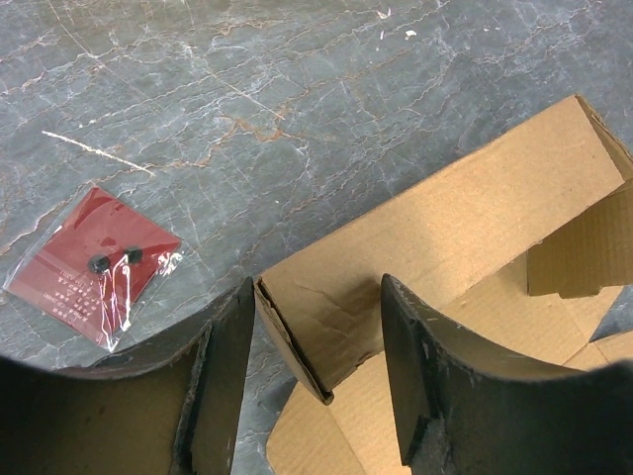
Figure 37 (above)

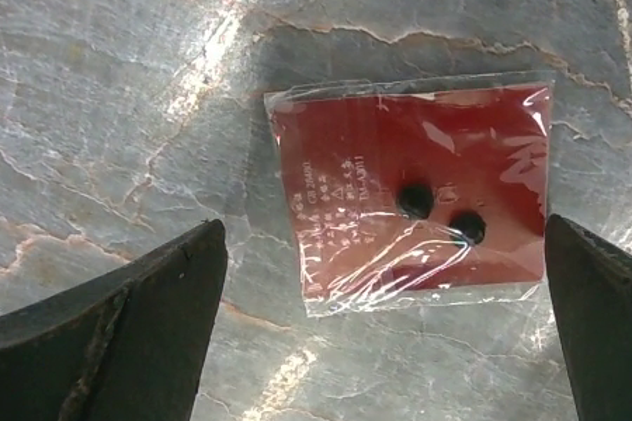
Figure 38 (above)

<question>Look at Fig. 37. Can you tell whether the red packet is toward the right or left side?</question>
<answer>left</answer>
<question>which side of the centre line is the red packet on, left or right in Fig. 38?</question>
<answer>right</answer>
